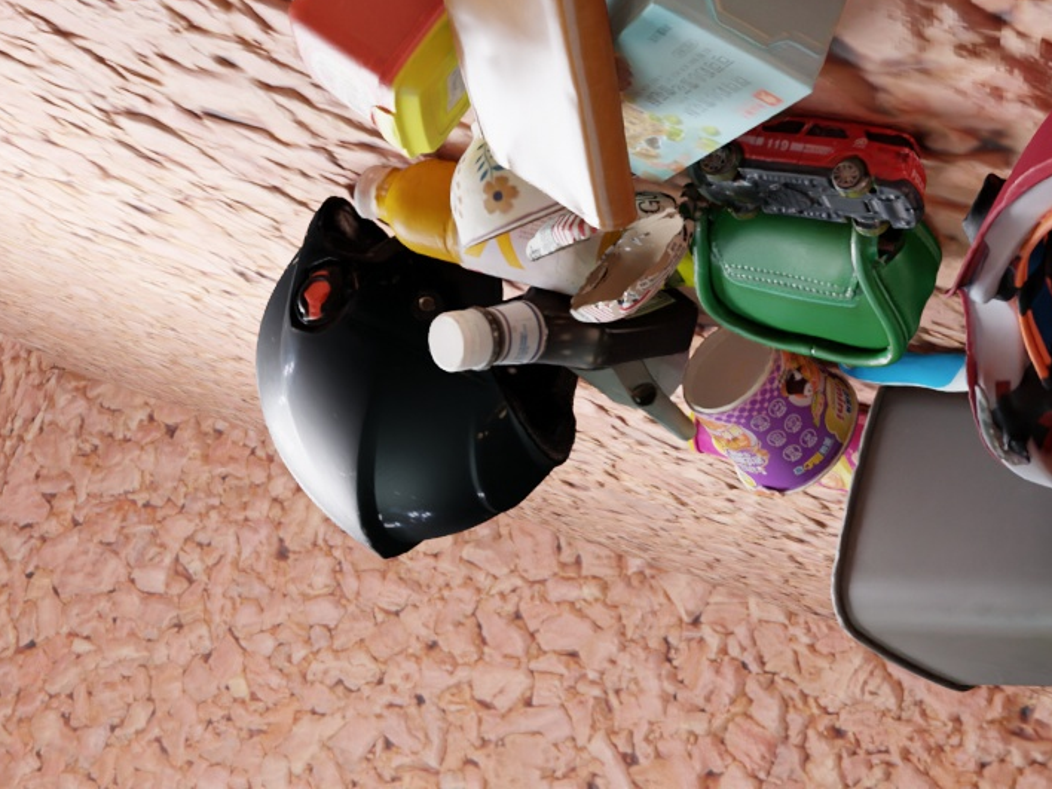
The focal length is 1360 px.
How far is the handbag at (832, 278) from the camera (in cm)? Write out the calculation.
Edges: (694, 276), (933, 291)
Real size: about 13.2 cm
Apparent size = sqrt((933 - 694)^2 + (291 - 276)^2) = 239 px
Distance from the camera = focal length * real size / apparent size = 1360 * 13.2 / 239 = 75.1 cm
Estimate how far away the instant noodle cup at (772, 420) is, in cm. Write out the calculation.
Edges: (681, 389), (856, 448)
Real size: about 13.6 cm
Apparent size = sqrt((856 - 681)^2 + (448 - 389)^2) = 185 px
Distance from the camera = focal length * real size / apparent size = 1360 * 13.6 / 185 = 100.0 cm
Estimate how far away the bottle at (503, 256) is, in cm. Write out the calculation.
Edges: (362, 172), (585, 279)
Real size: about 16.1 cm
Apparent size = sqrt((585 - 362)^2 + (279 - 172)^2) = 247 px
Distance from the camera = focal length * real size / apparent size = 1360 * 16.1 / 247 = 88.6 cm
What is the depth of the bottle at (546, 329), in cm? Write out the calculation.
Edges: (429, 331), (696, 328)
Real size: about 17.2 cm
Apparent size = sqrt((696 - 429)^2 + (331 - 328)^2) = 267 px
Distance from the camera = focal length * real size / apparent size = 1360 * 17.2 / 267 = 87.6 cm
